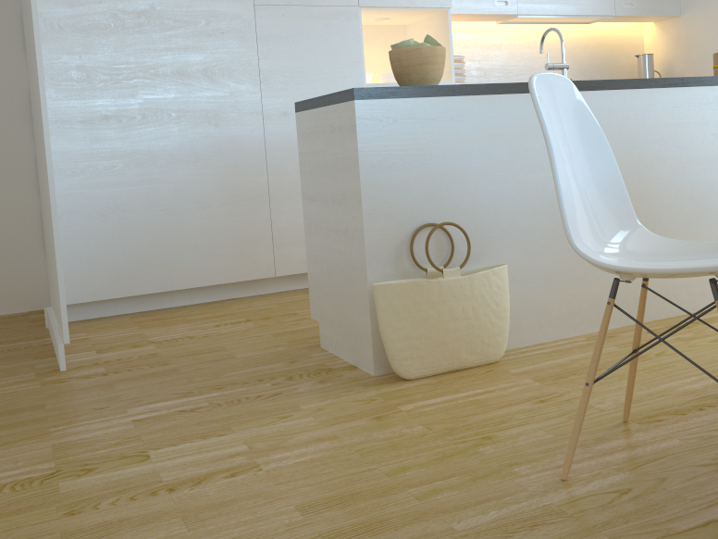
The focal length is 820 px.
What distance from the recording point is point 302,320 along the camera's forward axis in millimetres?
3744

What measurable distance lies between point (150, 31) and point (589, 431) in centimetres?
303

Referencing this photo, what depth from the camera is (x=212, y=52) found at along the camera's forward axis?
4201mm

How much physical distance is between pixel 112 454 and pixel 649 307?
2058mm

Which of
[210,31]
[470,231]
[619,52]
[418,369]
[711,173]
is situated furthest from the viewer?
[619,52]

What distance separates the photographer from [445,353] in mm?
2683

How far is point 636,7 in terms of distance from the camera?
18.0 feet

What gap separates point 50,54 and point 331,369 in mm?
2201

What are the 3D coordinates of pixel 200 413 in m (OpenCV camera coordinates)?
(-0.47, 0.43, 2.51)

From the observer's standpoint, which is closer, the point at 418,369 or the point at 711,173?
the point at 418,369

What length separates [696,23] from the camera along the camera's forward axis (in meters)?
5.53

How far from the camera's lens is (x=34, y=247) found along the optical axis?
4.55 m

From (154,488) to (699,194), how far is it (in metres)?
2.38

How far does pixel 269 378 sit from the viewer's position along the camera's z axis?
283 cm

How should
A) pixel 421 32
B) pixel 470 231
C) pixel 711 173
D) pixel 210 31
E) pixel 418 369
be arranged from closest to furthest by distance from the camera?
1. pixel 418 369
2. pixel 470 231
3. pixel 711 173
4. pixel 210 31
5. pixel 421 32

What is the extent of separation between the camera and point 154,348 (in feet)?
11.2

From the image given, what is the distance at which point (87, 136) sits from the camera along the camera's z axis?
4017 millimetres

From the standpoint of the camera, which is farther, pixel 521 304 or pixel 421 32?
pixel 421 32

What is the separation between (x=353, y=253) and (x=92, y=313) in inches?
77.2

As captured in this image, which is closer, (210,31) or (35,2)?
(35,2)

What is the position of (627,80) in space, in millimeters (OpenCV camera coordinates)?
(1028, -722, 3040)

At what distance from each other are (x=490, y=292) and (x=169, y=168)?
6.89 ft

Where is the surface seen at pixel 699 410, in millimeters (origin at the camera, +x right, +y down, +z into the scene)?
(903, 374, 2162)
